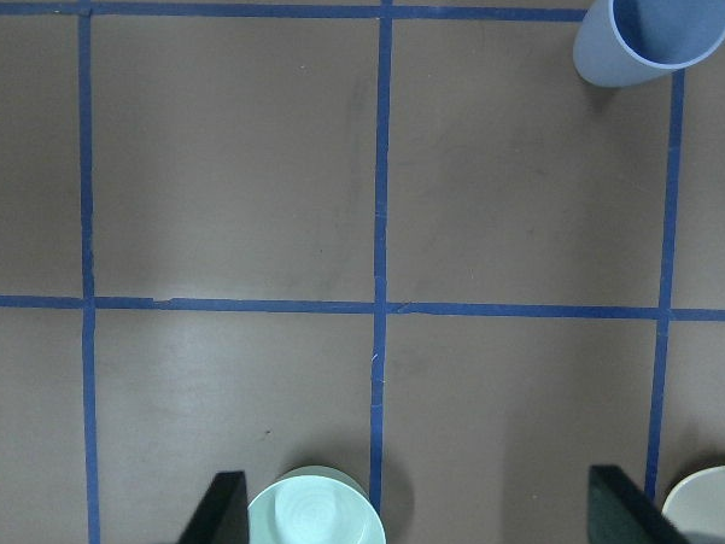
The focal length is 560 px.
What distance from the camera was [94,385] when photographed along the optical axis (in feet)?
1.575

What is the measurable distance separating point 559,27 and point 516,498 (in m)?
0.392

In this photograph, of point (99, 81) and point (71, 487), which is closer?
point (99, 81)

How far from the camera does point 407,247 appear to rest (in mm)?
463

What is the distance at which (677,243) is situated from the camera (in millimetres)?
456

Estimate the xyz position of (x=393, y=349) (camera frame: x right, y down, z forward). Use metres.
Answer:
(0.026, 0.065, 0.471)

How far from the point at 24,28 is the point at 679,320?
58.5 cm

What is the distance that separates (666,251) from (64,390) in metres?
0.518

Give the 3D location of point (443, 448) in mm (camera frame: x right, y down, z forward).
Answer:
(69, 151, 477)

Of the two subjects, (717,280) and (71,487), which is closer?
(717,280)

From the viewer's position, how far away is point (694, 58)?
352 millimetres

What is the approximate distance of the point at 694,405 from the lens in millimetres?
467

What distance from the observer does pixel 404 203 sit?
0.459m

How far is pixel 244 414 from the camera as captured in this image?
47.9cm

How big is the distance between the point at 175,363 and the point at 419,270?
220 millimetres

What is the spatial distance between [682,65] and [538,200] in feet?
0.470

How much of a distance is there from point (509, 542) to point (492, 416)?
4.48 inches

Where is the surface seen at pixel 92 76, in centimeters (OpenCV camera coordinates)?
(-21.8, -15.8, 45.7)

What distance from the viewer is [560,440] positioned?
0.473m

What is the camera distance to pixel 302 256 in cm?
46.6

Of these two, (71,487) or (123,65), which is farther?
(71,487)
